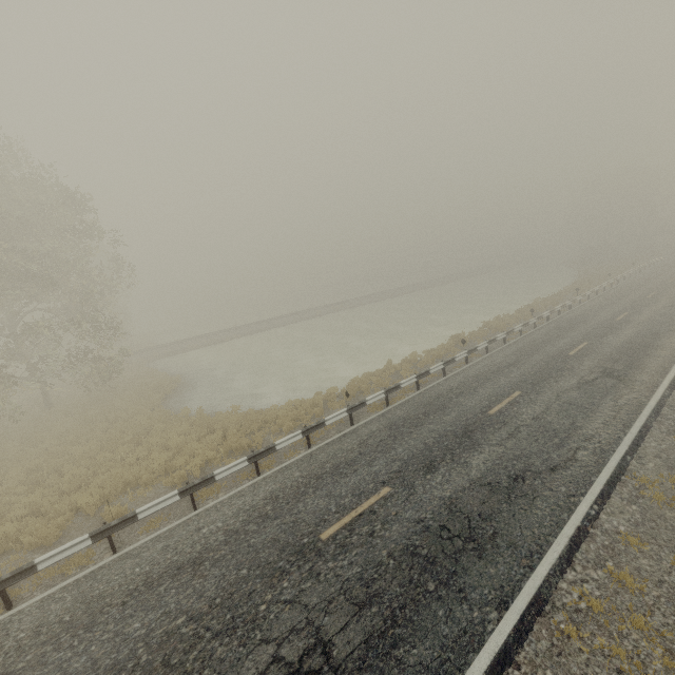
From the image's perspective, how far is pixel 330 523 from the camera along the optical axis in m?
8.04

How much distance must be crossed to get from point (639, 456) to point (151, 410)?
71.7 ft

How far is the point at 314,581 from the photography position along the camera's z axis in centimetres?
662

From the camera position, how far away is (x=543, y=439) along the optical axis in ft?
32.8

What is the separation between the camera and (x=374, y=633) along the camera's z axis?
5.57m

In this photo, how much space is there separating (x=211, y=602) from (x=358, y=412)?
28.8ft

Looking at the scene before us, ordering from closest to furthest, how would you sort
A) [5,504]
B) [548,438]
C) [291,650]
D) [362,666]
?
[362,666], [291,650], [548,438], [5,504]

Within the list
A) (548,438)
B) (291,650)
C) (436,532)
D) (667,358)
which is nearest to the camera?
(291,650)

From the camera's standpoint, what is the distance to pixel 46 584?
8008 millimetres

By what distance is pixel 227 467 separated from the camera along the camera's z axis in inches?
393

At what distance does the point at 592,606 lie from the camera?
5594mm

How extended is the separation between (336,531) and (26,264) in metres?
20.7

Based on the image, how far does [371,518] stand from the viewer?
7.99 metres

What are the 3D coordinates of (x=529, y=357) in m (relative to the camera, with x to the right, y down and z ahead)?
(9.58, 0.97, 16.80)

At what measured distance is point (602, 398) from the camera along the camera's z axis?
1179cm

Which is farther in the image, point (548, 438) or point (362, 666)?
point (548, 438)

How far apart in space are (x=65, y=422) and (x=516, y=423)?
75.4 ft

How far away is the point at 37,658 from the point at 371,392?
12.9 metres

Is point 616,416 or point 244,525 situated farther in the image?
point 616,416

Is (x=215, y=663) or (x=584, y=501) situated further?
(x=584, y=501)

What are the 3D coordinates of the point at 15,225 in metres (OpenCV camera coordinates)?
(-18.32, -6.39, 19.19)

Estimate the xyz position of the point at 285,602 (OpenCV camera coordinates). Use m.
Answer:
(-0.97, 4.95, 6.29)
